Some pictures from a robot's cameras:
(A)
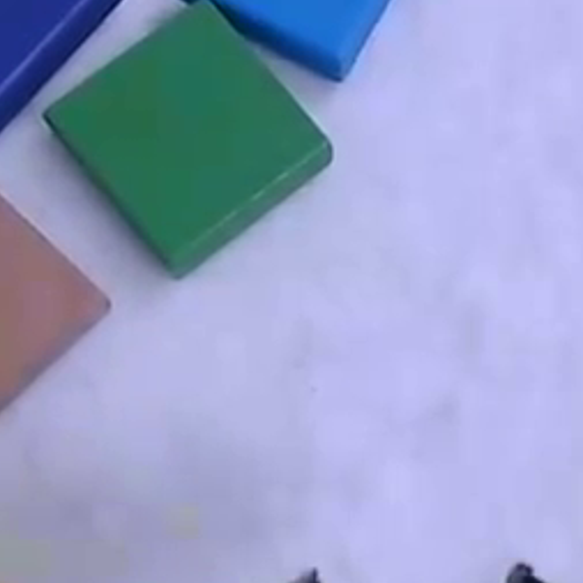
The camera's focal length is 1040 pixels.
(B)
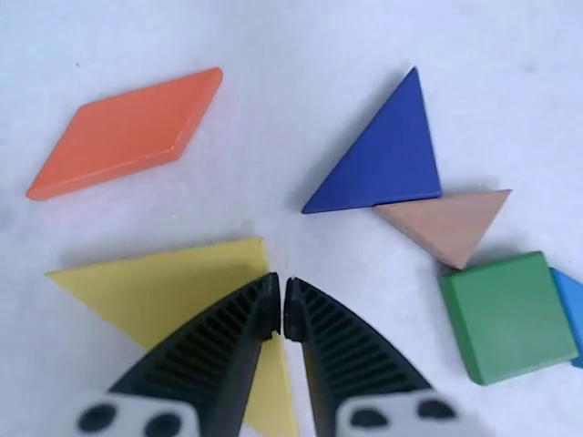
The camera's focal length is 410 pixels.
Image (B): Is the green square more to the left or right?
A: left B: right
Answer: B
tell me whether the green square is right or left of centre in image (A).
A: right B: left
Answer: B
